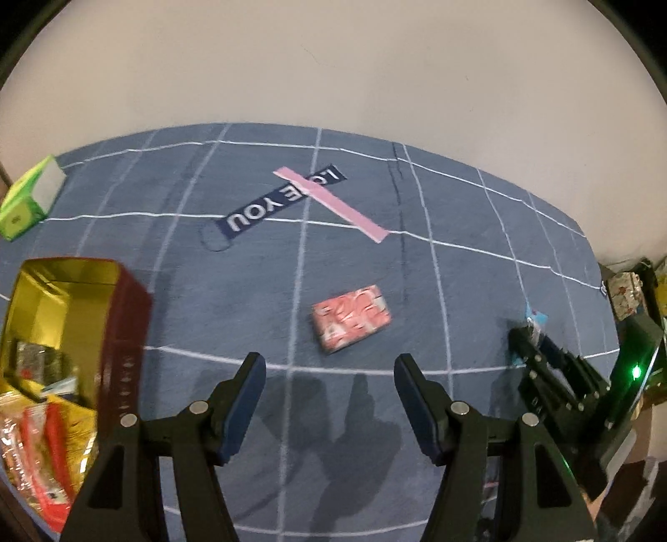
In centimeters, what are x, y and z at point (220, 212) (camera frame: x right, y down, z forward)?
(-10.1, -7.0, 21.7)

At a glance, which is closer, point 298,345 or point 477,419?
point 477,419

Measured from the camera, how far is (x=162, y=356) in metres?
0.156

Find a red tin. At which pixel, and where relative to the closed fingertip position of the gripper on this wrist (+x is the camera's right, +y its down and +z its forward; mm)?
(121, 334), offset (-136, -4, -5)

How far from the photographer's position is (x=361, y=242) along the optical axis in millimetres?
222

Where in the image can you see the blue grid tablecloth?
(250, 292)

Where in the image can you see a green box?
(29, 196)

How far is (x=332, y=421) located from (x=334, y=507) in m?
0.067

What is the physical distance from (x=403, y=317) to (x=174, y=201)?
0.802 ft

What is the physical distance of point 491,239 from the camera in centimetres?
25.6

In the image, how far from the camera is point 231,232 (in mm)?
209

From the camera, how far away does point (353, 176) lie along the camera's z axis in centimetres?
26.1

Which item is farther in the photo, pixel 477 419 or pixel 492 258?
pixel 492 258

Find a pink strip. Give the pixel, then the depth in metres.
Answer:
(334,202), 0.239 metres

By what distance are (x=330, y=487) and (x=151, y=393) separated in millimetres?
143

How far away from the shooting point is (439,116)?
0.265m

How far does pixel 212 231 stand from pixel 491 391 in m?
0.284

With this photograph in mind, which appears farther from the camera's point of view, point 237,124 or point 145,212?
point 237,124

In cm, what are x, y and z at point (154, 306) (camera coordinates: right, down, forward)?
(-13.9, 1.5, 17.0)

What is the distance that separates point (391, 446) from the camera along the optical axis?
15.2 centimetres

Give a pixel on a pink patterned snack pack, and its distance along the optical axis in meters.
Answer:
[351,318], 0.165 meters

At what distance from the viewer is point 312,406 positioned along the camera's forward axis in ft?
0.523
